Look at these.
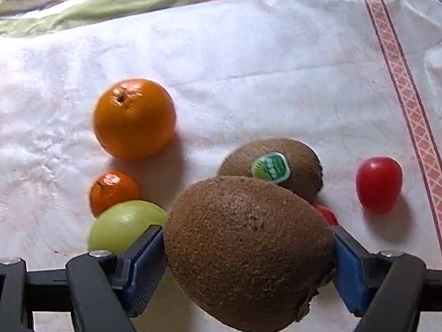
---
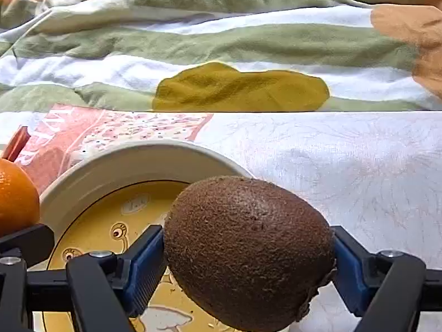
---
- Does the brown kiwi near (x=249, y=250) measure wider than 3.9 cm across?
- Yep
